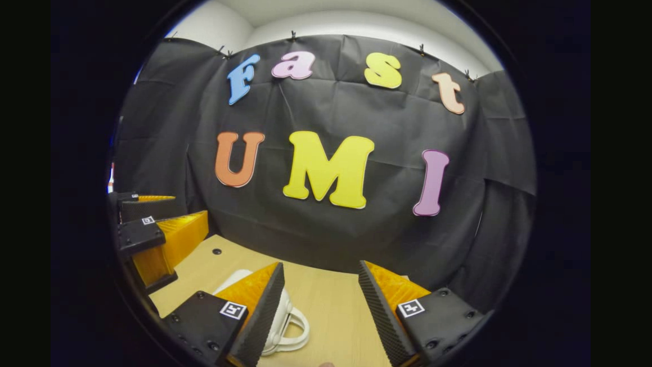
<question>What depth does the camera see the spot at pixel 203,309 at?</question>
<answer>2.1 in</answer>
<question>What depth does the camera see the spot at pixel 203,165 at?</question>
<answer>34.3 in</answer>
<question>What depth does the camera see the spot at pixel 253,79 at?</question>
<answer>31.9 in</answer>
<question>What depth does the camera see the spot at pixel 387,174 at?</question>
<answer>26.8 in</answer>
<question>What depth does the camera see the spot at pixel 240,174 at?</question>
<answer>32.1 in</answer>
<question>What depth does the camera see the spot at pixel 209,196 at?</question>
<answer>34.1 in</answer>
